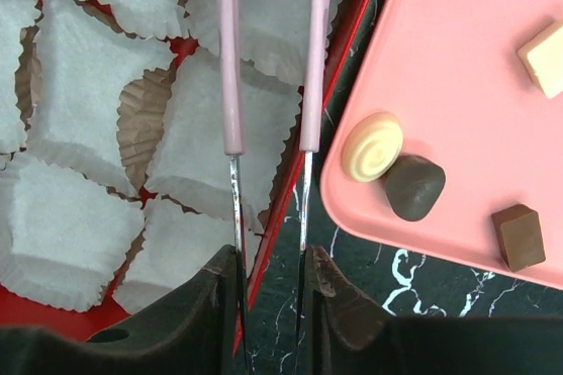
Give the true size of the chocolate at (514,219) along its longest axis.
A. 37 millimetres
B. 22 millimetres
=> A
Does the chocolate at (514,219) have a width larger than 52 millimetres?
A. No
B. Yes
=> A
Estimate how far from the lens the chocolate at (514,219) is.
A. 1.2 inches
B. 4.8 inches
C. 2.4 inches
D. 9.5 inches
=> D
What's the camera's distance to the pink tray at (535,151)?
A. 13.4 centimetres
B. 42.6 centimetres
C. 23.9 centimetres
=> C
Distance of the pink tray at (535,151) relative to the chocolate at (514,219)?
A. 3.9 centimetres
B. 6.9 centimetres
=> A
